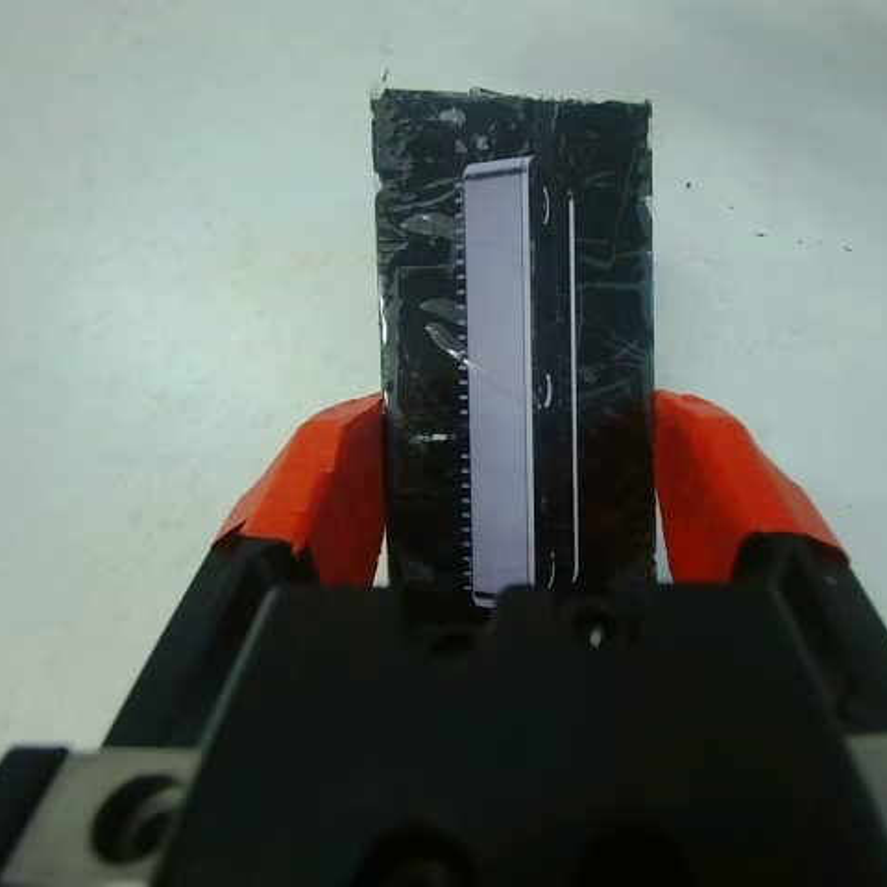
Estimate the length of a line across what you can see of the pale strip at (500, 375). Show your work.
Physical span ≈ 1.2 cm
Edges: (468, 376), (531, 375)
Span in pixels = sqrt((531 - 468)^2 + (376 - 375)^2) = 63 px
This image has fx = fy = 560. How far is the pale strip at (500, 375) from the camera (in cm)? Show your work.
Distance = focal length * physical span / span in pixels = 560 * 1.2 / 63 = 10.7 cm
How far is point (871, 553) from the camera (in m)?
0.162
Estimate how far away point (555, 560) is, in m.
0.110
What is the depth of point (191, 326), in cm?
14.6
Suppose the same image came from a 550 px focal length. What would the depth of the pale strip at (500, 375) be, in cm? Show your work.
Distance = focal length * physical span / span in pixels = 550 * 1.2 / 63 = 10.5 cm
